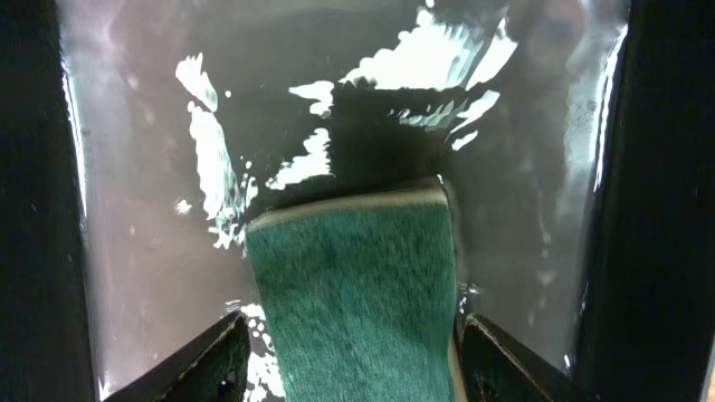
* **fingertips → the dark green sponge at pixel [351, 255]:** 21 mm
